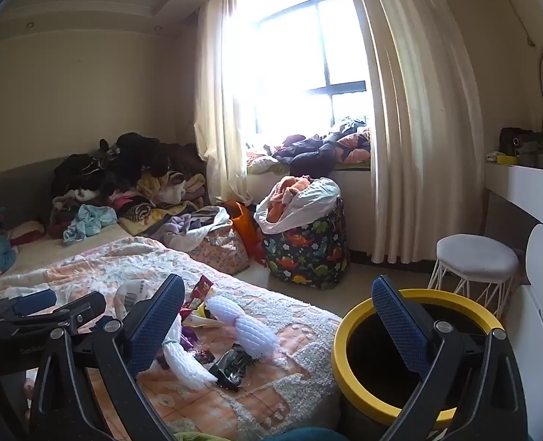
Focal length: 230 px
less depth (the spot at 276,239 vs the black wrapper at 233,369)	the black wrapper at 233,369
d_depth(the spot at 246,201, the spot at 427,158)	0.90 metres
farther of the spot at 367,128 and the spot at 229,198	the spot at 229,198
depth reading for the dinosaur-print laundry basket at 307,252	1.19 metres
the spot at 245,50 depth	2.17 metres
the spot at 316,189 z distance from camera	1.19 metres
